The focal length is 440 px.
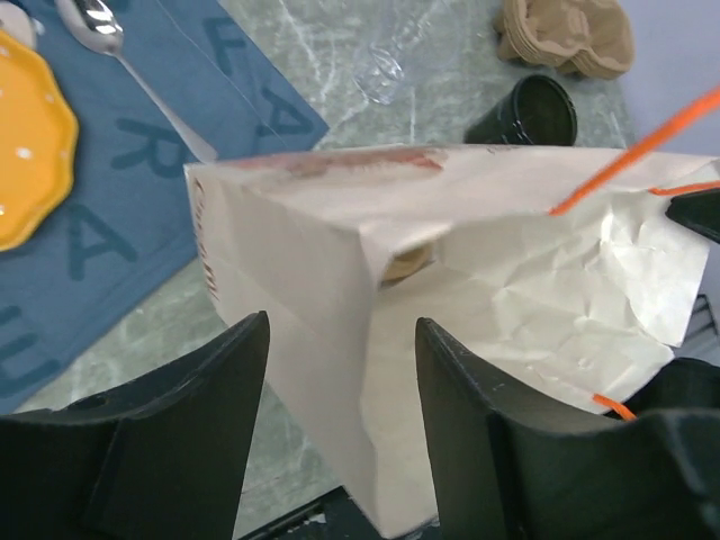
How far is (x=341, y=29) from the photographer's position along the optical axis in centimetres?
46.8

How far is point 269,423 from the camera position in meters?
0.385

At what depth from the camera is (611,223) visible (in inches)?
9.94

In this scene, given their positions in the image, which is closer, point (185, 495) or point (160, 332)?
point (185, 495)

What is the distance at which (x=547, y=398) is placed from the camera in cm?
8.2

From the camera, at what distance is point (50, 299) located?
324 millimetres

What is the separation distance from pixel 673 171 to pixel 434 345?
7.28 inches

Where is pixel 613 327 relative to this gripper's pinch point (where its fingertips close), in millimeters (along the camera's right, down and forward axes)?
(158, 15, 111)

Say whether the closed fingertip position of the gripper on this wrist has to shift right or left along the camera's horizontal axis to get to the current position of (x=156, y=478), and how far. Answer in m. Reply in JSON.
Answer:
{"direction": "left", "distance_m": 0.027}

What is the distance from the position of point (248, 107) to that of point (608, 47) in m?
0.498

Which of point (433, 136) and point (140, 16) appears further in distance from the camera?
point (433, 136)

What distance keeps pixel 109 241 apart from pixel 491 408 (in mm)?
352

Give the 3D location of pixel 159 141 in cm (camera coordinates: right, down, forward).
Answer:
(-16.9, -11.2, 37.2)

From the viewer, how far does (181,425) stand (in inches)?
3.12

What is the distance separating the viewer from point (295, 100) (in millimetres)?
431

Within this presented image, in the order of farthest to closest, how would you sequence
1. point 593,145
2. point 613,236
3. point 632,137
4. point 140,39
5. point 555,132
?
point 632,137 → point 593,145 → point 555,132 → point 140,39 → point 613,236

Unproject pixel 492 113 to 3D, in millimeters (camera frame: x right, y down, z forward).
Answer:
(143, -171, 470)

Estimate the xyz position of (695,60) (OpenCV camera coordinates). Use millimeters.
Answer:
(480, -303, 620)

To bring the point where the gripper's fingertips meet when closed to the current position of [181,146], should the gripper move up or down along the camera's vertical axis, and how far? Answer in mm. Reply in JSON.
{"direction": "up", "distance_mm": 127}

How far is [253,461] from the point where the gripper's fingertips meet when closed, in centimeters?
28.1

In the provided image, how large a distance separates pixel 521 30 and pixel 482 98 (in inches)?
3.28

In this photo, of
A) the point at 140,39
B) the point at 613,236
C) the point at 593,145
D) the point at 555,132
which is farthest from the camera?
the point at 593,145

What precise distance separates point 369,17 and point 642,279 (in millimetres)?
399

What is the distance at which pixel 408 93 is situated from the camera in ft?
1.626

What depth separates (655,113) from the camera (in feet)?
2.238

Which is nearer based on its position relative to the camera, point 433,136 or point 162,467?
point 162,467

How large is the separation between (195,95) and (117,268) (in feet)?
0.548
